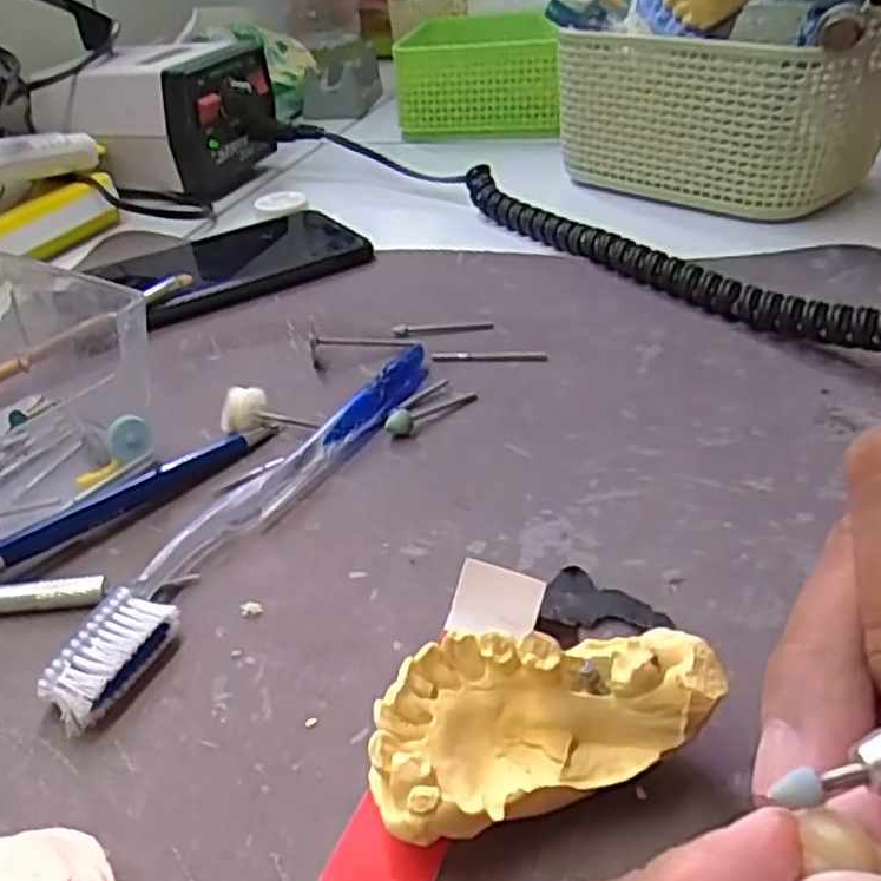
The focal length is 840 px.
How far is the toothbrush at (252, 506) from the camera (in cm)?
26.5
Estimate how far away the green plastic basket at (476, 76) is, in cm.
64.3
